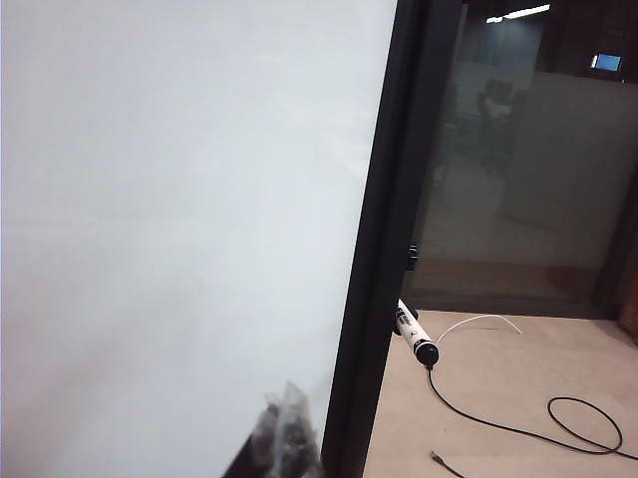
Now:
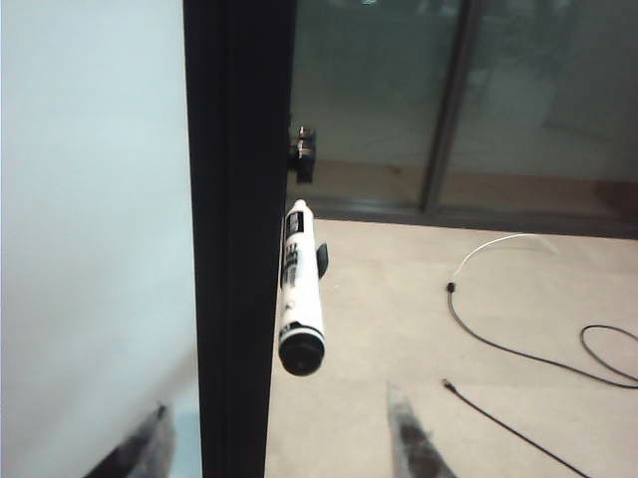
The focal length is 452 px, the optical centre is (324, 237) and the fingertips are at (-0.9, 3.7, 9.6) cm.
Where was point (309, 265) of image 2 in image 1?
[411, 316]
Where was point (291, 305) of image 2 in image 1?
[415, 332]
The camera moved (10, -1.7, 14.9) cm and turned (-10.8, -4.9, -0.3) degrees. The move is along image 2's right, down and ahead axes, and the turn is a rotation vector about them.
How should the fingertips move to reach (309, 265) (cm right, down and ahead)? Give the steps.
In image 1: (411, 316)
Lens distortion: small
With the camera's turn undone = (411, 316) rotated by (10.8, 4.9, 0.3) degrees = (450, 231)
Disparity in x = 450 − 309 = 141 px
Pixels from centre = 450 − 324 = 126 px
Depth = (focal length × move right − pixels from centre × move ahead) ÷ disparity = (452 × 10 − 126 × 14.9) ÷ 141 = (4520 − 1877.4) ÷ 141 = 2642.6 ÷ 141 = 18.7 cm
Right of the camera = (x − centre x) × depth ÷ focal length = (309 − 324) × 18.7 ÷ 452 = -0.6 cm
Down from the camera = (y − centre y) × depth ÷ focal length = (265 − 237) × 18.7 ÷ 452 = 1.2 cm
From the fingertips = (right, down, depth) − fingertips = (-0.6, 1.2, 18.7) − (-0.9, 3.7, 9.6) = (0.3, -2.5, 9.1) cm
Between the fingers? no
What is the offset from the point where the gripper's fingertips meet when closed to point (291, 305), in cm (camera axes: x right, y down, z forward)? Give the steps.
In image 1: (415, 332)
Lens distortion: small
With the camera's turn undone = (415, 332) rotated by (10.8, 4.9, 0.3) degrees = (453, 247)
Disparity in x = 453 − 291 = 162 px
Pixels from centre = 453 − 324 = 129 px
Depth = (focal length × move right − pixels from centre × move ahead) ÷ disparity = (452 × 10 − 129 × 14.9) ÷ 162 = (4520 − 1922.1) ÷ 162 = 2597.9 ÷ 162 = 16.0 cm
Right of the camera = (x − centre x) × depth ÷ focal length = (291 − 324) × 16.0 ÷ 452 = -1.2 cm
Down from the camera = (y − centre y) × depth ÷ focal length = (305 − 237) × 16.0 ÷ 452 = 2.4 cm
From the fingertips = (right, down, depth) − fingertips = (-1.2, 2.4, 16.0) − (-0.9, 3.7, 9.6) = (-0.3, -1.3, 6.4) cm
Between the fingers? no
